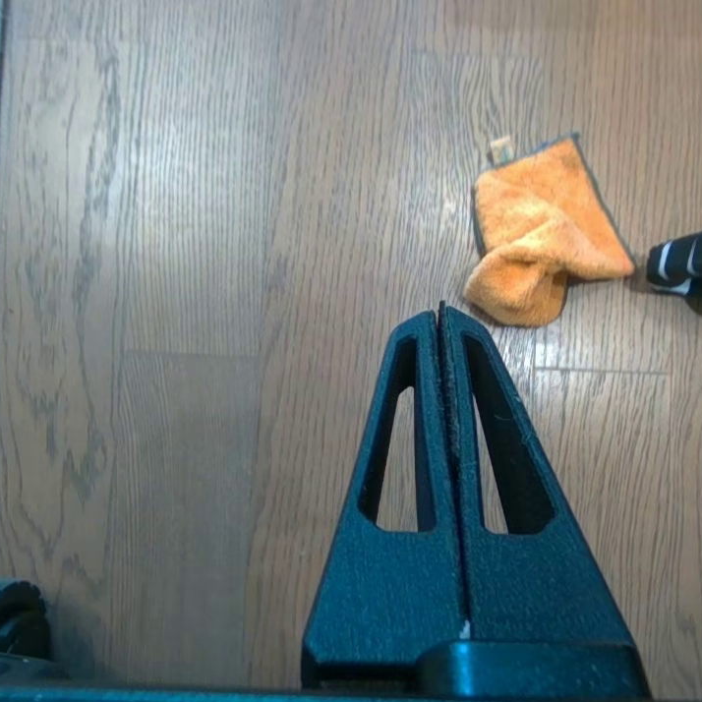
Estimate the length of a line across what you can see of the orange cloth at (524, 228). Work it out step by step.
True span ≈ 13.9 cm
Endpoints: (496, 167), (562, 308)
Span in the image = √((562 - 496)² + (308 - 167)²) = 156 px
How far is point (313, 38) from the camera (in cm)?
59.5
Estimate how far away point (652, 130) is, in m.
0.587
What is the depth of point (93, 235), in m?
0.585
